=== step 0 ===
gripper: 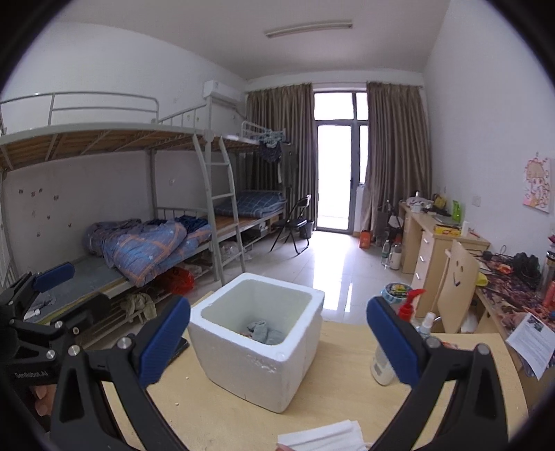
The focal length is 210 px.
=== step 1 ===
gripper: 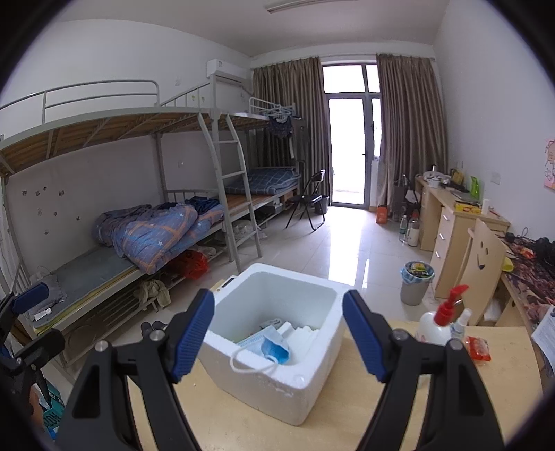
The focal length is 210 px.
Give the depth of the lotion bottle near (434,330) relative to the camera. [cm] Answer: 21 cm.
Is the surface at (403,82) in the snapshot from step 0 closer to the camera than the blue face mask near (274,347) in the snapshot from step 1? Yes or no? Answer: No.
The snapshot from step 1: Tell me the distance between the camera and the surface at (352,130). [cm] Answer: 312 cm.
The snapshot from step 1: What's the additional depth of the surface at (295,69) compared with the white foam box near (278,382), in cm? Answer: 271 cm.
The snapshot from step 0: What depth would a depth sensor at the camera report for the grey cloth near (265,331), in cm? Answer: 40 cm.
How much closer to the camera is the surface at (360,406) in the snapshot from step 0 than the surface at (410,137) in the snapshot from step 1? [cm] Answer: 227 cm.
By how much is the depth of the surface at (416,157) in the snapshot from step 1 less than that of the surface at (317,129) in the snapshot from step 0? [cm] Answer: 82 cm.
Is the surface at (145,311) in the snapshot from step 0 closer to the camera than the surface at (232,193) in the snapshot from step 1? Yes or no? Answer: Yes.
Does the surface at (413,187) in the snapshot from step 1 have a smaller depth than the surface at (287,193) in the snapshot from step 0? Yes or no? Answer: Yes.
